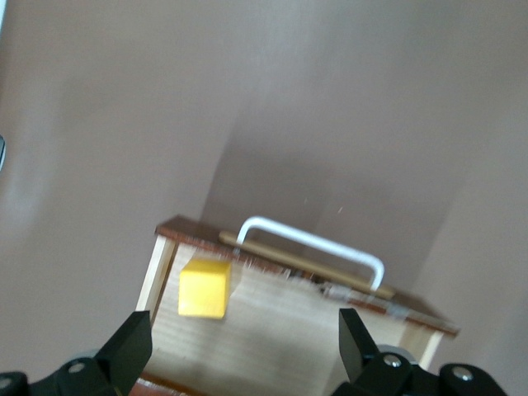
Given a maximum fingertip travel of 40 centimetres, is the yellow block at (204,278) within reach of the gripper?
a) No b) Yes
b) Yes
Toward the yellow block at (204,278), how far does the white U-shaped bar handle at (262,223) need to go in each camera direction: left/right, up/down, forward/back?
a) left: 6.3 centimetres, down: 5.9 centimetres, back: 1.0 centimetres b) right: 6.3 centimetres, up: 5.9 centimetres, back: 1.0 centimetres c) left: 6.3 centimetres, up: 5.9 centimetres, back: 1.0 centimetres d) right: 6.3 centimetres, down: 5.9 centimetres, back: 1.0 centimetres
a) left: 6.3 centimetres, down: 5.9 centimetres, back: 1.0 centimetres
